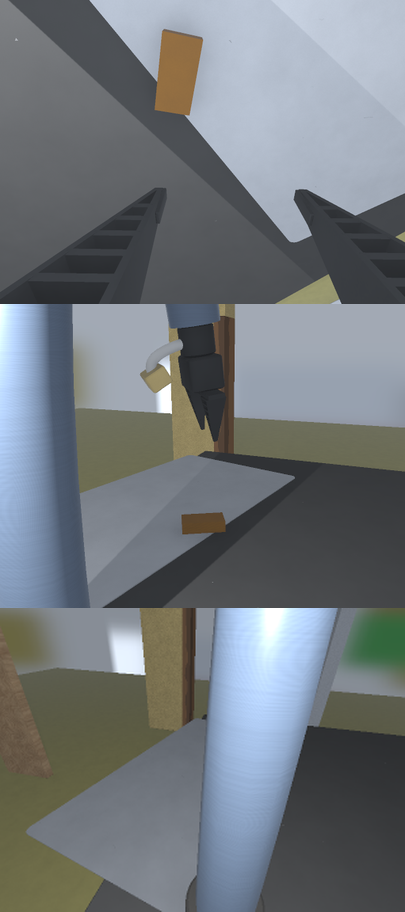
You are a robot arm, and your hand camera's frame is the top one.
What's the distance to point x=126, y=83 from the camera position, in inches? It's about 8.4 in away.
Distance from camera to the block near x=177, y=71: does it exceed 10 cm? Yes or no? yes
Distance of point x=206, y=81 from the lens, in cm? Roughly 21.4 cm from the viewpoint.
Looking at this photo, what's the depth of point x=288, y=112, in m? Looks like 0.234 m.
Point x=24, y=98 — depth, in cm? Its depth is about 21.5 cm.
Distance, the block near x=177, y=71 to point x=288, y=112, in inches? About 4.7 in, straight-line.
